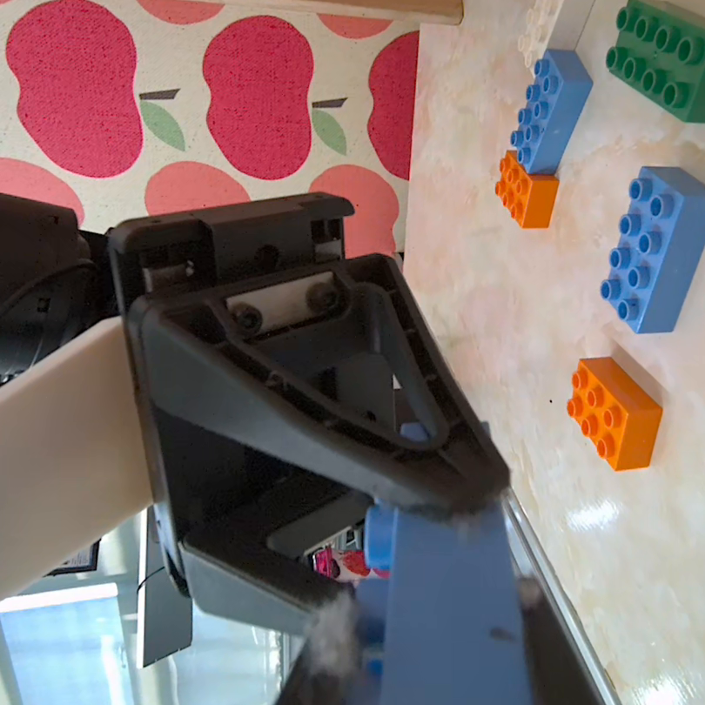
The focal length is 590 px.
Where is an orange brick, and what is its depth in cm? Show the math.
Position in the image: (613, 412)
Endpoints: (589, 438), (640, 387)
Span in the image = sqrt((640 - 589)**2 + (438 - 387)**2) = 72 px
True span ~ 3.6 cm
Depth = focal length * true span / span in the image = 590 * 3.6 / 72 = 29.5 cm
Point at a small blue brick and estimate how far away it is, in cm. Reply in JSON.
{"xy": [665, 226], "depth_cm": 24.1}
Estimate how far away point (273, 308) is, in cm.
13.2
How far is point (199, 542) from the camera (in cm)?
13.4
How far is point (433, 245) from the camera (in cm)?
63.4
